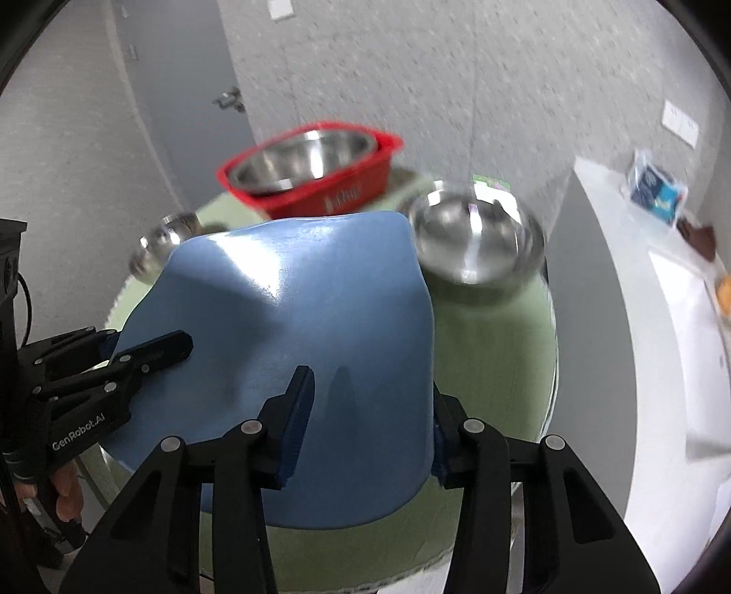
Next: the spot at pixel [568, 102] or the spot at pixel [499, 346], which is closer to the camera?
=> spot at pixel [499, 346]
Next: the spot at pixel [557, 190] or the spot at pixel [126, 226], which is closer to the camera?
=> spot at pixel [557, 190]
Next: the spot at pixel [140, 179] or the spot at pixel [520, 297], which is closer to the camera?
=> spot at pixel [520, 297]
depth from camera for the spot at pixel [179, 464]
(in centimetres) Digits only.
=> 5.6
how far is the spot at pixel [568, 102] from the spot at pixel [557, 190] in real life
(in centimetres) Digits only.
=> 29.1
